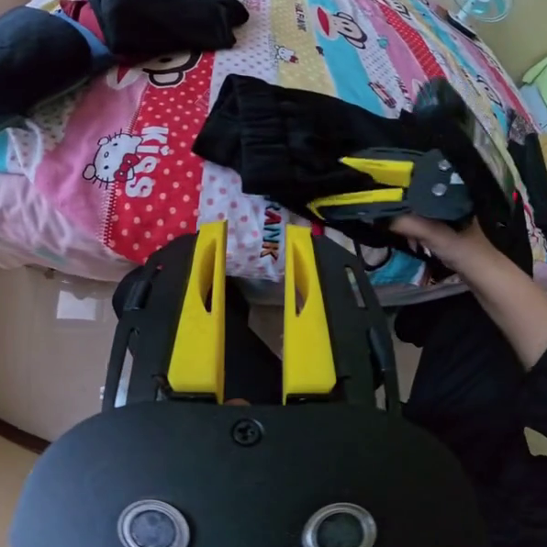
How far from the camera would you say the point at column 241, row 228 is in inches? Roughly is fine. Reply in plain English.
Close to 11 inches.
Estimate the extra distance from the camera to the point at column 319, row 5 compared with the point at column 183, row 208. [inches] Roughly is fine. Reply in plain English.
It's 6 inches deeper.
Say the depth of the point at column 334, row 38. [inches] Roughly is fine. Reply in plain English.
16 inches or so.
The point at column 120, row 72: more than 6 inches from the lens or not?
Yes.
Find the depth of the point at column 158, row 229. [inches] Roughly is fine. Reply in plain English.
Approximately 10 inches.
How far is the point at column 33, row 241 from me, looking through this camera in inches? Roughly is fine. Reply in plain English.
10 inches, roughly.
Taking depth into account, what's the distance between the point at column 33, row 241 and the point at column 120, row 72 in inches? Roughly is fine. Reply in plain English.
That's roughly 12 inches.
